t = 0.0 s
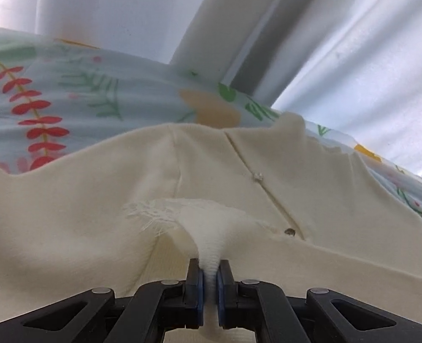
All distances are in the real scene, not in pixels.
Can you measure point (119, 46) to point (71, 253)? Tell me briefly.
It's about 0.247 meters.

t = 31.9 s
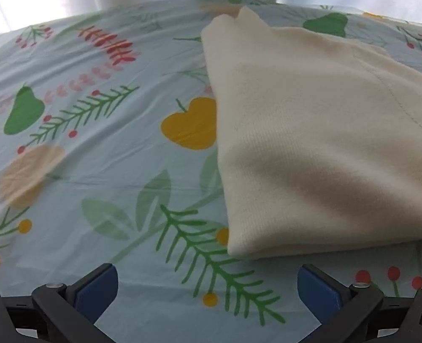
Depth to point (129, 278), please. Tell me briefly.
Depth: 0.211 meters.

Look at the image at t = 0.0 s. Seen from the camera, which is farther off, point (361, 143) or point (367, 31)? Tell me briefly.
Point (361, 143) is deeper.

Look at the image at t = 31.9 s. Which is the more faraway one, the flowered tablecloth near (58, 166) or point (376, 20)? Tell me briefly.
Point (376, 20), I'd say.

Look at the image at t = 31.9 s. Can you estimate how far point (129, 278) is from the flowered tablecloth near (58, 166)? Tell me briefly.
My estimate is 0.134 meters.

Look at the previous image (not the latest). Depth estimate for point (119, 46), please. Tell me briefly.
0.329 meters or so.

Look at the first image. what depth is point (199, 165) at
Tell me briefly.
0.253 meters or so.

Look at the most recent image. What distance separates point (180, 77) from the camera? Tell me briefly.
About 0.336 meters from the camera.

